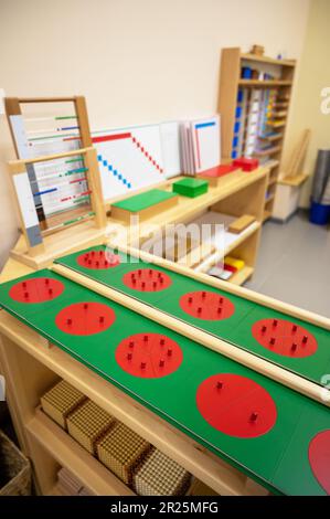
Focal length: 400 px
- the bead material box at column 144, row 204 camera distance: 93.1 centimeters.
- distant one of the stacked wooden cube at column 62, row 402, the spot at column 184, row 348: The stacked wooden cube at column 62, row 402.
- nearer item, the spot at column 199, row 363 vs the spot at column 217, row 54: The spot at column 199, row 363.
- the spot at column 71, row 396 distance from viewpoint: 76.1 centimeters.
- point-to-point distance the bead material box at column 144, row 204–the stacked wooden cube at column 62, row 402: 45.9 centimeters.
